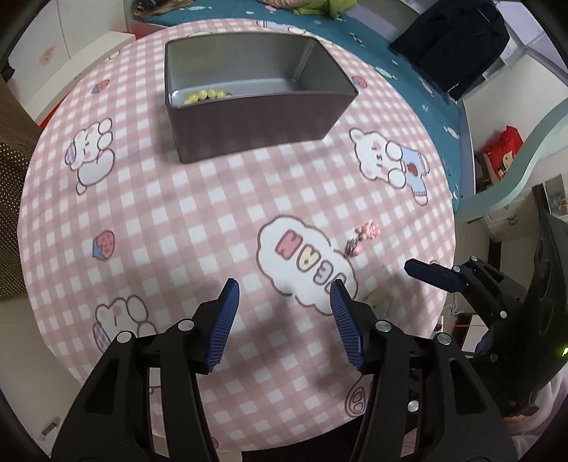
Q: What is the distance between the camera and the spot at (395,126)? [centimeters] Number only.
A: 25.0
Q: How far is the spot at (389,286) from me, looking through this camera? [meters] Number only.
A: 0.191
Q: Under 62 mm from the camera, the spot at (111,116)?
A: No
